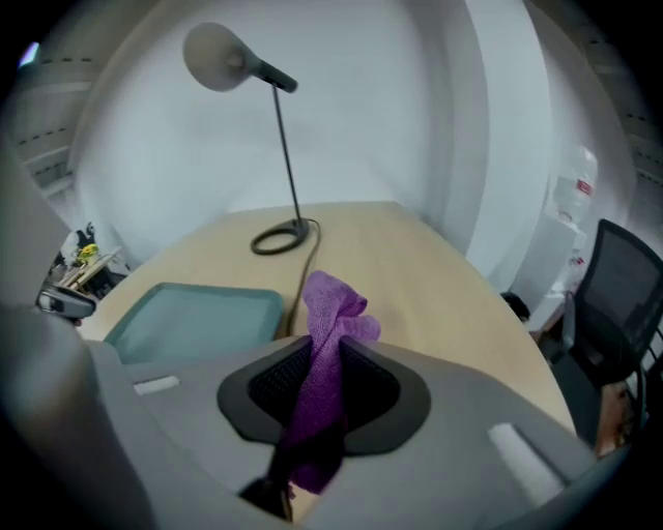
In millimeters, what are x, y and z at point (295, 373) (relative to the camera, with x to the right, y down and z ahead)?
(-21, 67, 79)

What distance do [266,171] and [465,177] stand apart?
0.840m

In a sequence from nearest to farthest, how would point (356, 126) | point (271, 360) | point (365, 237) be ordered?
point (271, 360) → point (365, 237) → point (356, 126)

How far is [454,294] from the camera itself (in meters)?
0.187

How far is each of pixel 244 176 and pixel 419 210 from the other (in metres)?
0.874

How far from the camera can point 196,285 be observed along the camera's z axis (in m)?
0.243

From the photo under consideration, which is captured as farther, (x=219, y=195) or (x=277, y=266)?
(x=219, y=195)

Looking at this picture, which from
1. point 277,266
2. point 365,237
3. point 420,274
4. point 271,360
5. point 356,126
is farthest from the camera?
point 356,126

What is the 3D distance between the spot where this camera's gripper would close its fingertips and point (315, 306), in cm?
2.0

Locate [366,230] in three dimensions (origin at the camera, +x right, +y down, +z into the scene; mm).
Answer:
(90, -75, 390)

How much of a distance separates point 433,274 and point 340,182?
1.889 ft

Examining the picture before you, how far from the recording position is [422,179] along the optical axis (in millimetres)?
582

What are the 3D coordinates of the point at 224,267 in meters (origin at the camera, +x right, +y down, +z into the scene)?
(-0.237, 0.018, 0.310)

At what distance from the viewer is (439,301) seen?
0.598 ft

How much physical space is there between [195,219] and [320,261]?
3.645 ft

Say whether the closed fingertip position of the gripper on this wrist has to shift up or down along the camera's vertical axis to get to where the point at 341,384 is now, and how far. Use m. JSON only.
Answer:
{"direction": "down", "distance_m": 0.031}

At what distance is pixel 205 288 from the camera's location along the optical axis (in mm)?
239

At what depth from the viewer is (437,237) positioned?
326 millimetres

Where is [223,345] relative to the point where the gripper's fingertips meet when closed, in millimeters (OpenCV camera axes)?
(-127, 54, 52)

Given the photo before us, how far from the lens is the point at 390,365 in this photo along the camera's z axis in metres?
0.060

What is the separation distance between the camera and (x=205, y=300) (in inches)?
8.86

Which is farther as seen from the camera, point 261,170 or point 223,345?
point 261,170

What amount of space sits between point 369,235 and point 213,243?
1.550ft

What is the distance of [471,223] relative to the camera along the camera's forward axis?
43.8 centimetres

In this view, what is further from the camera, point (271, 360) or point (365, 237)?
point (365, 237)

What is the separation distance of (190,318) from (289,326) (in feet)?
0.574

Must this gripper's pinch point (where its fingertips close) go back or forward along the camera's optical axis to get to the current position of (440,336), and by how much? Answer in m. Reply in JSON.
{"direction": "forward", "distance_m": 0.036}
